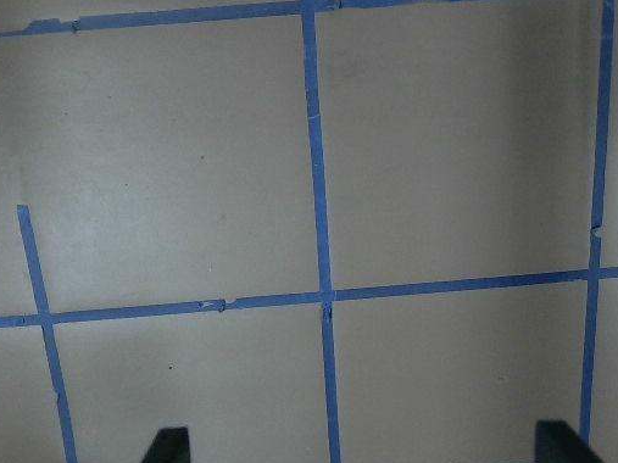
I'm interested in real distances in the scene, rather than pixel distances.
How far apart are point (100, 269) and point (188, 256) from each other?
0.076 meters

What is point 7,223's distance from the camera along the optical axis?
1.558 ft

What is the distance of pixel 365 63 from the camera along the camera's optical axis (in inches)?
17.63

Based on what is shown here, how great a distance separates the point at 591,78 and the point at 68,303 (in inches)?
18.87

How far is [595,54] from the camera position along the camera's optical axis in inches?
17.66

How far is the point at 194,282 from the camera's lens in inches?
19.34

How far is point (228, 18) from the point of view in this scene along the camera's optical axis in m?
0.437

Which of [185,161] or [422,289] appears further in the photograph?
[422,289]

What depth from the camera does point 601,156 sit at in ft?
1.542

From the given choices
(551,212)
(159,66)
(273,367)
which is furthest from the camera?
(273,367)

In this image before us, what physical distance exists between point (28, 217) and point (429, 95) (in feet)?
1.135

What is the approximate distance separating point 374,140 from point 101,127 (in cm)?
22.1

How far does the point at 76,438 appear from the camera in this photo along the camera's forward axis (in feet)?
1.733

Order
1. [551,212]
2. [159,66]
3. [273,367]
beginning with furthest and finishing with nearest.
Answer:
1. [273,367]
2. [551,212]
3. [159,66]

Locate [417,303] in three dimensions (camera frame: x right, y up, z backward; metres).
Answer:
(0.097, -0.065, -0.501)

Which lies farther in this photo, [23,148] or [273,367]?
[273,367]

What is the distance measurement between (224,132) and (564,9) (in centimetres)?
28.8

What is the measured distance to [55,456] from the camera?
0.533 metres

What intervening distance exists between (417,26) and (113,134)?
25.7 centimetres

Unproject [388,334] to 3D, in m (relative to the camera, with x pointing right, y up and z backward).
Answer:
(0.071, -0.093, -0.507)

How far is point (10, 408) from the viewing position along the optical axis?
0.519 meters

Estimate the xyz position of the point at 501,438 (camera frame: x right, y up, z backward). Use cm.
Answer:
(18.5, -19.8, -53.7)

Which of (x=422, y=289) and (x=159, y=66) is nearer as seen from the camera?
(x=159, y=66)
